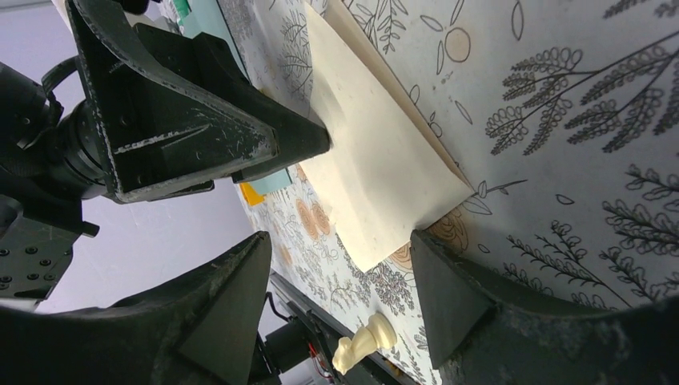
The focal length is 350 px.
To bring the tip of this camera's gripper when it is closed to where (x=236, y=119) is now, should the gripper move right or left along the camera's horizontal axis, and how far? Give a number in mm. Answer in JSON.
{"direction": "left", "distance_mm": 46}

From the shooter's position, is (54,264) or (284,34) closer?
(284,34)

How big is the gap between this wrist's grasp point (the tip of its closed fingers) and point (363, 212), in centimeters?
4.4

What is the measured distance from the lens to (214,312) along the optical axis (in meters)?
0.085

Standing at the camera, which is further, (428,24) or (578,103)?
(428,24)

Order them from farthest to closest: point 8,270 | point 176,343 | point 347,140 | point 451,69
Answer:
point 8,270, point 347,140, point 451,69, point 176,343

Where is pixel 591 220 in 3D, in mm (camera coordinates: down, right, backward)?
(6, 58, -80)

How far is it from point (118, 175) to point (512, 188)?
167 mm

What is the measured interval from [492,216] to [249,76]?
0.245 m

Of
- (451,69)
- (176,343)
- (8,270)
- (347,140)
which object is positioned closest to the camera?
(176,343)

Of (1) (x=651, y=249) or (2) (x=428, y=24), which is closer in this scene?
(1) (x=651, y=249)

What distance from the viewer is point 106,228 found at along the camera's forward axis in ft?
2.371

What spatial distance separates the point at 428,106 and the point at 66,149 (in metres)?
0.226

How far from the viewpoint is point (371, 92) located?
140 millimetres

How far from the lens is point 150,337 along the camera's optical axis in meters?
0.058

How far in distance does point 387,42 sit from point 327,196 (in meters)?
0.126

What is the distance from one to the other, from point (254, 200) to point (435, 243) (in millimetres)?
342

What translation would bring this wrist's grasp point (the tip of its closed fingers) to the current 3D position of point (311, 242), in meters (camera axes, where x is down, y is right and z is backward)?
(0.025, -0.028, -0.174)

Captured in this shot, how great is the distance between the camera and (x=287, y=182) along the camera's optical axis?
0.312m

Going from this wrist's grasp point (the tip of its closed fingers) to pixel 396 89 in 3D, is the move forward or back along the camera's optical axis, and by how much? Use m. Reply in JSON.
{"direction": "back", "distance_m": 0.024}

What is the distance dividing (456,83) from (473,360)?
0.073 meters

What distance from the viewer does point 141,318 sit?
0.194 feet

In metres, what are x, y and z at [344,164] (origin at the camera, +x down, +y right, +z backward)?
(-0.017, 0.001, -0.188)

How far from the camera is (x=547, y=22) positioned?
7.2 centimetres

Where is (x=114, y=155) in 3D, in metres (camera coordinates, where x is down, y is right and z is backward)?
(-0.019, -0.108, -0.162)

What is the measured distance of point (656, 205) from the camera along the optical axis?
0.067 m

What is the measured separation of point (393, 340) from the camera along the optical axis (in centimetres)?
22.5
